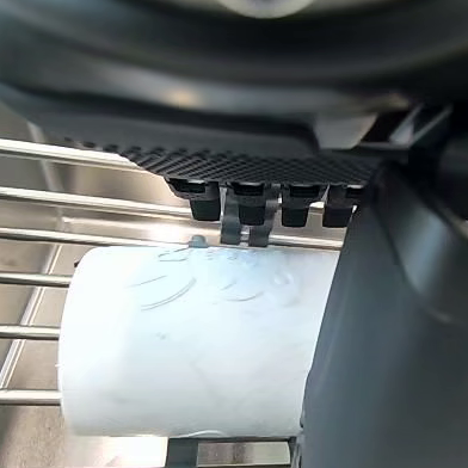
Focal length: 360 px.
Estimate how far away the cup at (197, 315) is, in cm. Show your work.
True span ≈ 6.8 cm
Edges: (196, 436), (198, 248)
Apparent span = √((198 - 196)² + (436 - 248)²) = 188 px
Distance from the camera = focal length × true span / apparent span = 360 × 6.8 / 188 = 13.0 cm
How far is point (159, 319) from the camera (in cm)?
12.0
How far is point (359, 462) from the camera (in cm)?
6.1
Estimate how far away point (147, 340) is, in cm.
11.8
